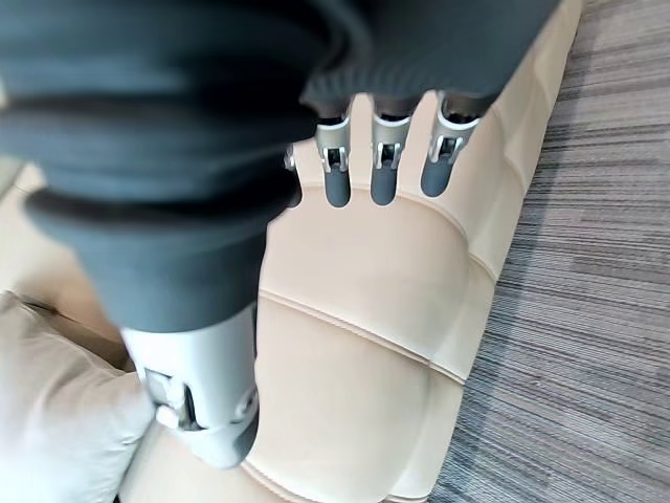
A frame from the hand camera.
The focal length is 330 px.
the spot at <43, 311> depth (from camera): 0.649 metres
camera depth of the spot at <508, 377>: 0.614 metres
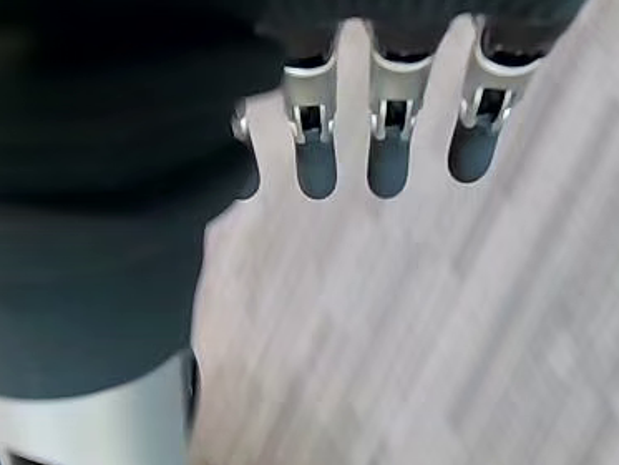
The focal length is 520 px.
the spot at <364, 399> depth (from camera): 0.900 metres
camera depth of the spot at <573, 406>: 0.649 metres
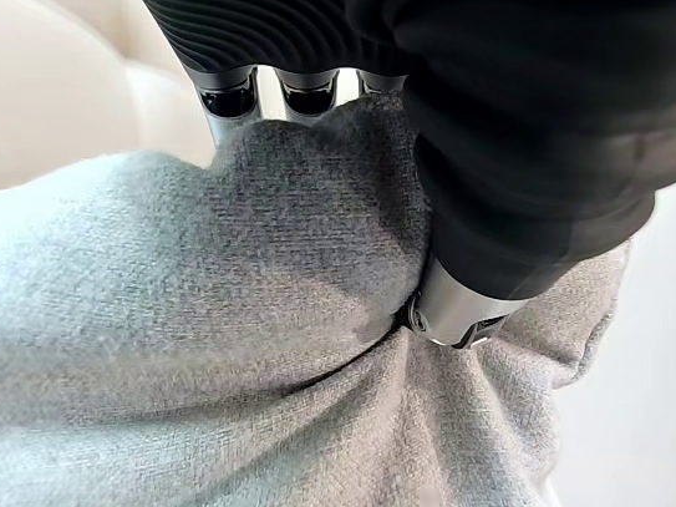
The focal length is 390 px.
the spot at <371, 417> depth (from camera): 0.090 metres
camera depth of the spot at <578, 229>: 0.056 metres
